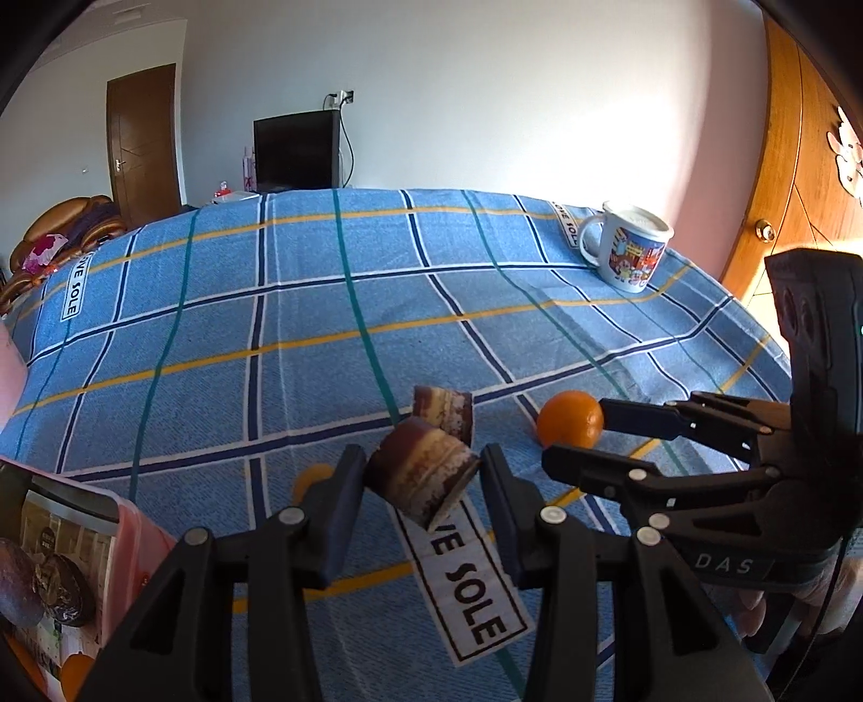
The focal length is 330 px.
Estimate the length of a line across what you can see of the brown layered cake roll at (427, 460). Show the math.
Real size ≈ 3.1 cm
Opposite edges: (394, 506), (447, 433)
Size in the image = √((447 - 394)² + (506 - 433)²) = 90 px
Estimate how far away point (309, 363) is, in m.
0.199
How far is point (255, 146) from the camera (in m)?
1.452
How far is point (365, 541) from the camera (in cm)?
12.4
